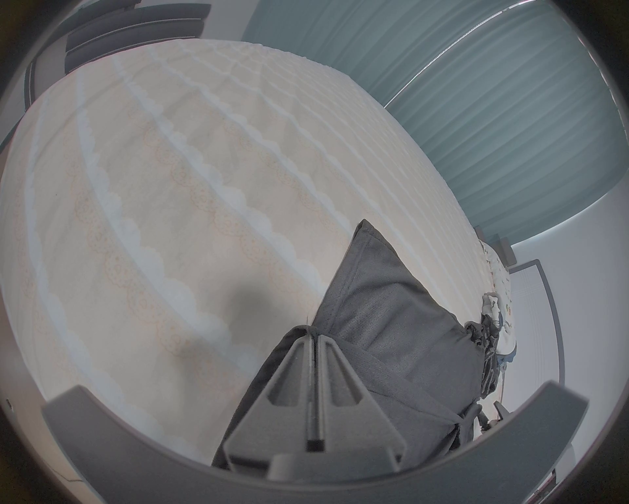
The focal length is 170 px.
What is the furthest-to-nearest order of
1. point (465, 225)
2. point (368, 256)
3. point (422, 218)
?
point (465, 225), point (422, 218), point (368, 256)

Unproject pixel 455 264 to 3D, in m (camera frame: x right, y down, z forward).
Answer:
(0.388, 0.034, 0.380)

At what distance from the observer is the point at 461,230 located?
1.996 ft

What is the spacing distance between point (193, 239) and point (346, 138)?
0.987 ft

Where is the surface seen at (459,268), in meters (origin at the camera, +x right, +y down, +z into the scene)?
(0.419, 0.047, 0.393)

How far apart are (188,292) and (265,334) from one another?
0.183ft

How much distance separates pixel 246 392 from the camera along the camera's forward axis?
82 mm

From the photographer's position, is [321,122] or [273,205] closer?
[273,205]

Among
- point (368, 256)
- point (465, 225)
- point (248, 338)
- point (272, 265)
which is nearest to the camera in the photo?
point (248, 338)

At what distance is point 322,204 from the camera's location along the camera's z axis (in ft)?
0.576

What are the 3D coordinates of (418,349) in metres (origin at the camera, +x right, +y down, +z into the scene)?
(0.118, 0.109, 0.156)

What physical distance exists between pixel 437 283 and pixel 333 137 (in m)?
0.316

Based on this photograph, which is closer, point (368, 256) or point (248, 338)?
point (248, 338)

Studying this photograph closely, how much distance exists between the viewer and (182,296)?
86 millimetres

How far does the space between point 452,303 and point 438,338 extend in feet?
0.528

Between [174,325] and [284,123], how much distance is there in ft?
0.823

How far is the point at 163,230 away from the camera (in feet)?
0.296

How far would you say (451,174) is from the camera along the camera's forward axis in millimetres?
1096

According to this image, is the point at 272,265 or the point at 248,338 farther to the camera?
the point at 272,265

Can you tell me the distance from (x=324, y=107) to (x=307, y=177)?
0.817 feet

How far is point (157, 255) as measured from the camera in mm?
84

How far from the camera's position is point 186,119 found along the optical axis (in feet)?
0.400

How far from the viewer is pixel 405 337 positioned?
15.4 centimetres
